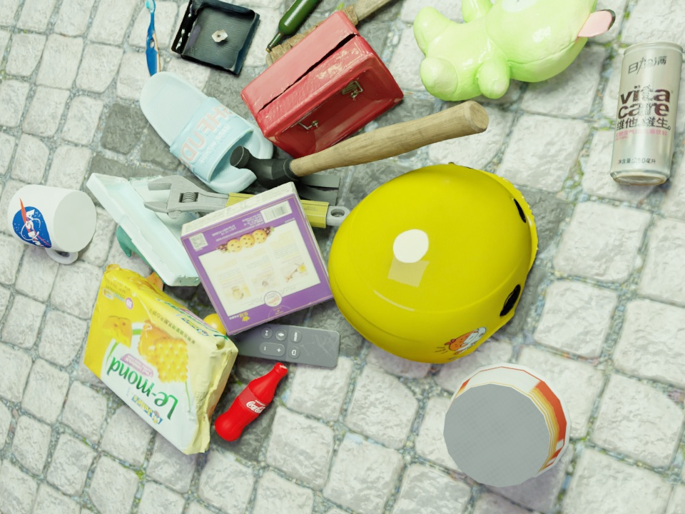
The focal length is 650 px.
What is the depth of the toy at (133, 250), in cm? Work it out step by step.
Endpoints: (115, 230), (161, 289)
Actual span ≈ 10.2 cm
Span in the image = √((161 − 115)² + (289 − 230)²) = 75 px
Depth = focal length × actual span / span in the image = 650 × 10.2 / 75 = 88.4 cm
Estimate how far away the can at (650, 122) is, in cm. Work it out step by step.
Endpoints: (654, 42), (639, 185)
Actual span ≈ 14.5 cm
Span in the image = √((654 − 639)² + (185 − 42)²) = 144 px
Depth = focal length × actual span / span in the image = 650 × 14.5 / 144 = 65.5 cm
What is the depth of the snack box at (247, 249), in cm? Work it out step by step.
Endpoints: (201, 283), (315, 238)
Actual span ≈ 14.6 cm
Span in the image = √((315 − 201)² + (283 − 238)²) = 123 px
Depth = focal length × actual span / span in the image = 650 × 14.6 / 123 = 77.2 cm
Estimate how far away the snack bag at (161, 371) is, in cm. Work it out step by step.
Endpoints: (109, 265), (204, 451)
Actual span ≈ 27.3 cm
Span in the image = √((204 − 109)² + (451 − 265)²) = 209 px
Depth = focal length × actual span / span in the image = 650 × 27.3 / 209 = 84.9 cm
